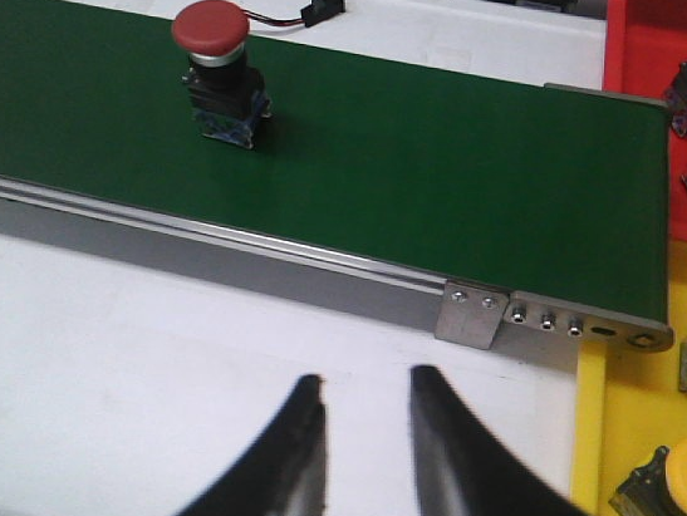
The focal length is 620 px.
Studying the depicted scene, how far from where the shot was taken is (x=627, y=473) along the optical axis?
32.8 cm

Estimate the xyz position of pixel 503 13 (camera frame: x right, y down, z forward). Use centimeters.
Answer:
(13.7, -21.0, 52.8)

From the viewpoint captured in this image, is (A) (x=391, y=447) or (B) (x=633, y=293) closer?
(B) (x=633, y=293)

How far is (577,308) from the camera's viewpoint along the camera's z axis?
0.994 ft

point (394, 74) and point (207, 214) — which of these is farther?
point (394, 74)

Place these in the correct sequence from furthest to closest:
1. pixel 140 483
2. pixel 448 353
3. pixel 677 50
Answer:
pixel 677 50
pixel 448 353
pixel 140 483

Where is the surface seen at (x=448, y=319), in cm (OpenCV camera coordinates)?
(6.0, 3.5, 34.7)

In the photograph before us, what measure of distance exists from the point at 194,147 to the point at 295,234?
0.087 metres

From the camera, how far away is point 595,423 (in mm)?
316

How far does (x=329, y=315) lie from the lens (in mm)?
385

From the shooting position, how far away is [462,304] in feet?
1.073

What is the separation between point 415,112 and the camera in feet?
1.228

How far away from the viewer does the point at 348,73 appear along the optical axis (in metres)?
0.393

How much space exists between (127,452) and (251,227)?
14.0 cm

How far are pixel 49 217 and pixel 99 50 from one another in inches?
4.60

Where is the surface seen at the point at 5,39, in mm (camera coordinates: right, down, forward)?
(-223, -145, 418)

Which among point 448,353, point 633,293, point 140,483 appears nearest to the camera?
point 633,293

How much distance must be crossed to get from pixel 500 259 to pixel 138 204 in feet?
0.648

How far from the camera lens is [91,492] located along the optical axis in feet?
1.098

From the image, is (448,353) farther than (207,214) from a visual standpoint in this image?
Yes

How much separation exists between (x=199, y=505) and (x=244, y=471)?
14 mm

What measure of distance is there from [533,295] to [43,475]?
27.5 cm

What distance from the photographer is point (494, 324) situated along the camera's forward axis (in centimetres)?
33.7
